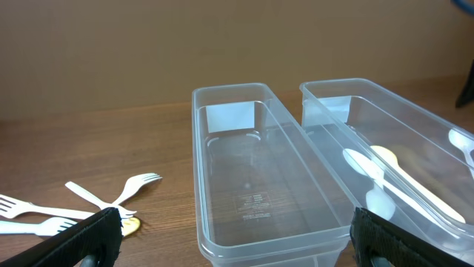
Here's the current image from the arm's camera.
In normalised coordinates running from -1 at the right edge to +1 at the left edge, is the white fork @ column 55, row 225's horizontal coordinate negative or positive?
positive

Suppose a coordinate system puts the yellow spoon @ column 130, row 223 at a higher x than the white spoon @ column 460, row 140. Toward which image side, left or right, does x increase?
left

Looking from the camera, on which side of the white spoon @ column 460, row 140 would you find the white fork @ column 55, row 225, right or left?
left

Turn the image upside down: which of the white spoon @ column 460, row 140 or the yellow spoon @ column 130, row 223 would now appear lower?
the white spoon

